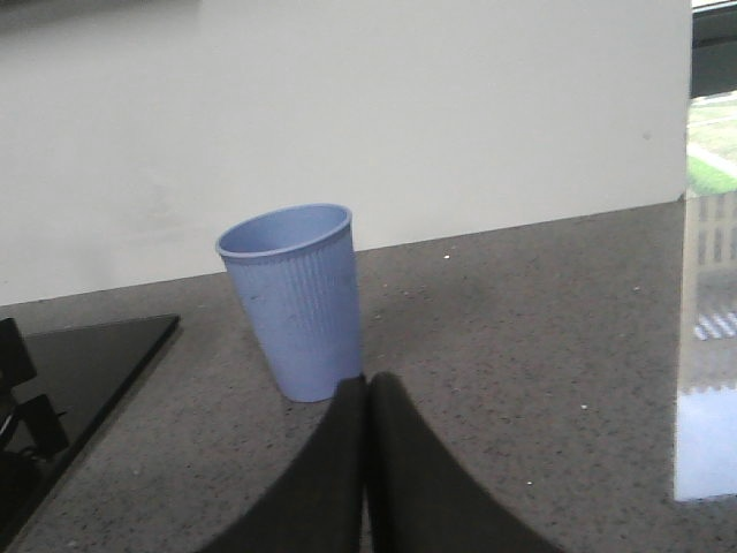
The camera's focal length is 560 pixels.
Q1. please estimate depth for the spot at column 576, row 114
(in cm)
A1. 51.6

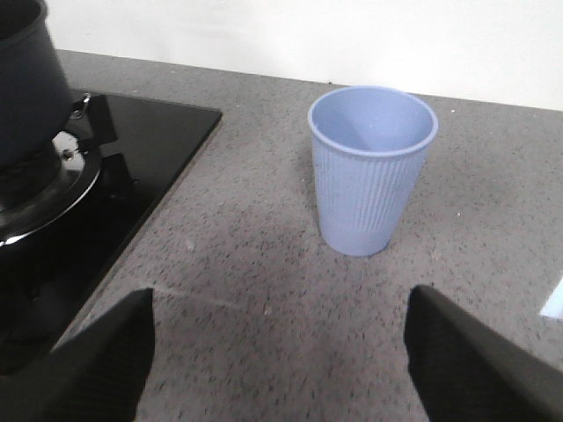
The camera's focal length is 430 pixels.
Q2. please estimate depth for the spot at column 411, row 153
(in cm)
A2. 24.9

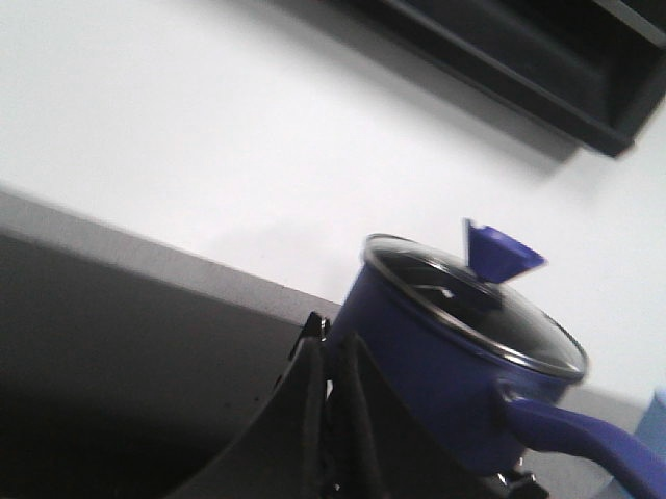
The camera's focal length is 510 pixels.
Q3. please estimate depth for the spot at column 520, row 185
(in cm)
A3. 64.3

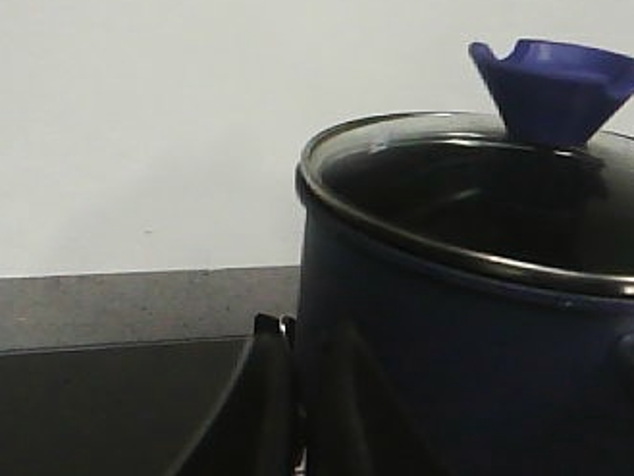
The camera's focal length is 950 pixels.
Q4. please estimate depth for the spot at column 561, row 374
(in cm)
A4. 27.5

